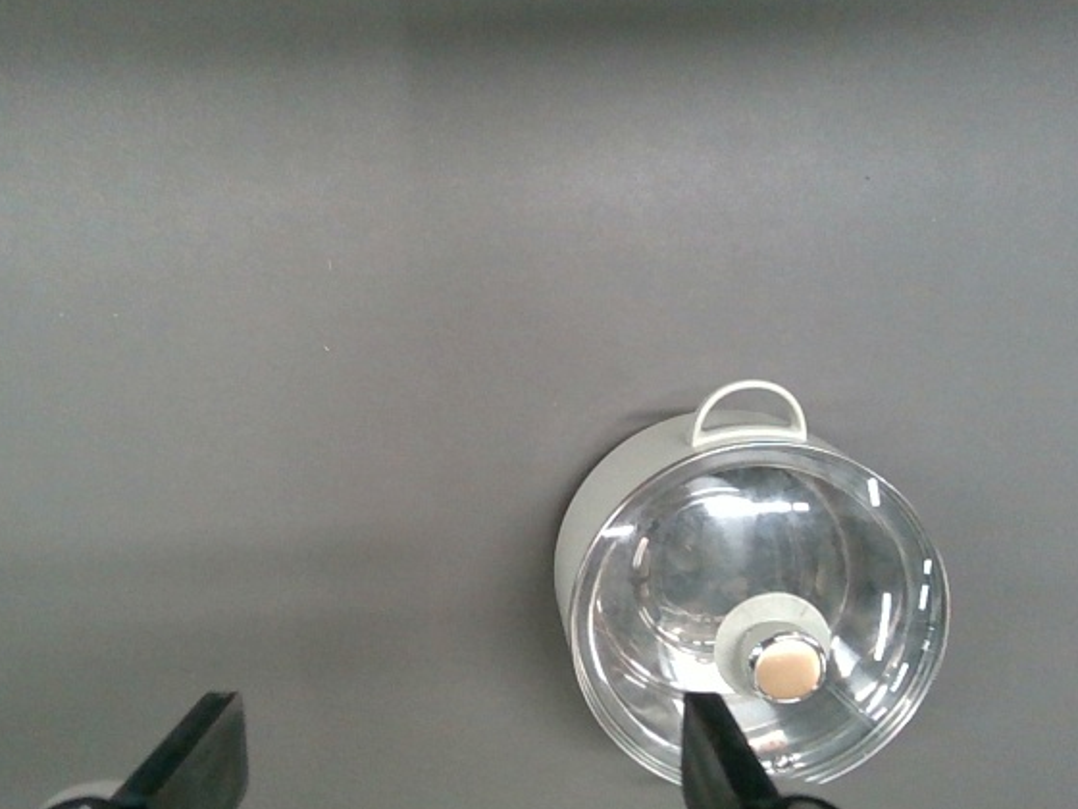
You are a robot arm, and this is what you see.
How wide is the tan knob from the gripper's point of view? I need it in mm. Just the number.
41

